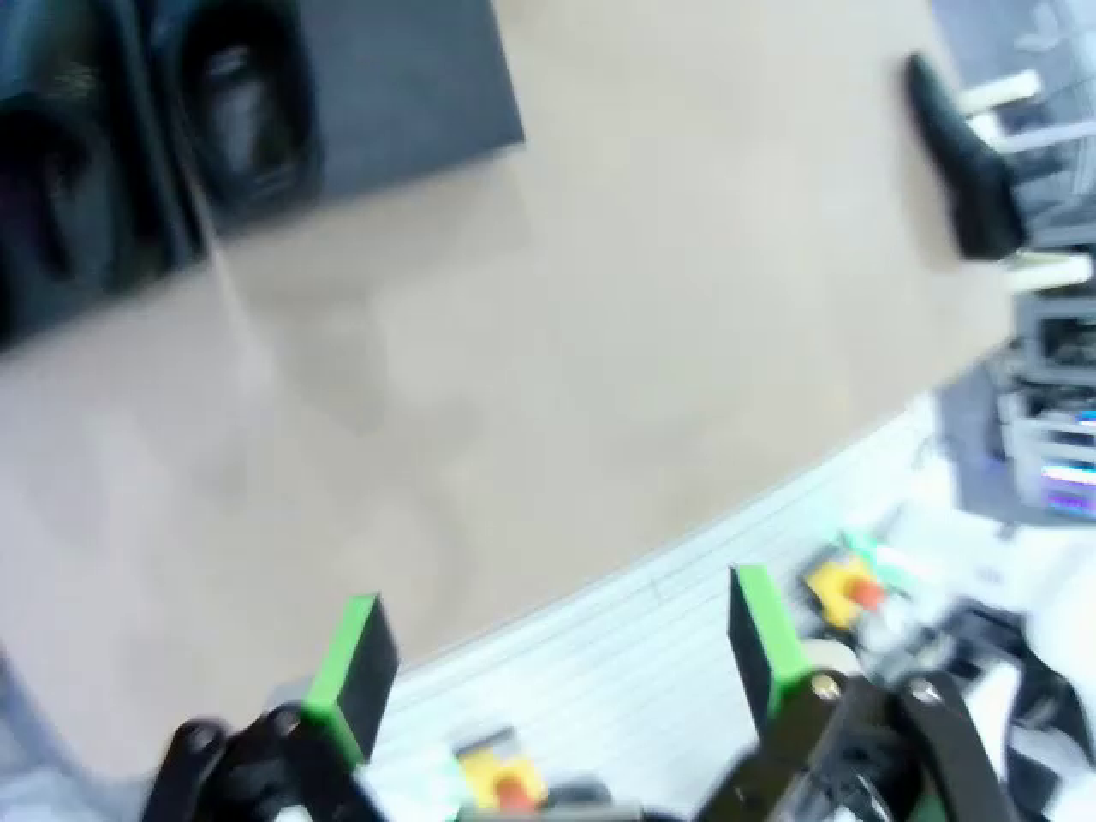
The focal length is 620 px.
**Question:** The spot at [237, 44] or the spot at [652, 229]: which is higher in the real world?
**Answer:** spot at [237, 44]

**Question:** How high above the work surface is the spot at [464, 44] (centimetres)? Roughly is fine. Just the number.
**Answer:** 8

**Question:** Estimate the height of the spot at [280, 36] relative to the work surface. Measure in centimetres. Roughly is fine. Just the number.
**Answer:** 9

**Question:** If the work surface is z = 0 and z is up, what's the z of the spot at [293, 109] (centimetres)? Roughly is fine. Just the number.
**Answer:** 7

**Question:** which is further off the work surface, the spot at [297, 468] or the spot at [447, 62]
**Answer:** spot at [447, 62]

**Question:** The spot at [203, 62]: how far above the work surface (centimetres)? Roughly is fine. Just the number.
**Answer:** 9

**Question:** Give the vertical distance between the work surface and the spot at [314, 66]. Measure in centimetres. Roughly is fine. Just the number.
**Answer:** 8

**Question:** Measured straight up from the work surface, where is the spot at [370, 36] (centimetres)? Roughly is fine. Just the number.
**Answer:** 8

